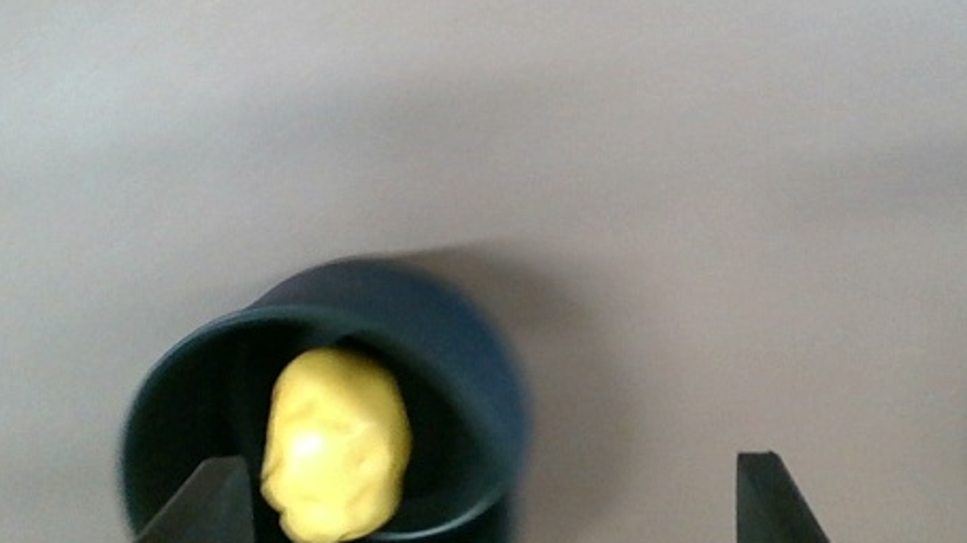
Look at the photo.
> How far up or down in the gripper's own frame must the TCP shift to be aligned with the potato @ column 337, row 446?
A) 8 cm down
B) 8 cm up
A
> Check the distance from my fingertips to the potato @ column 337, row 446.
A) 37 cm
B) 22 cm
B
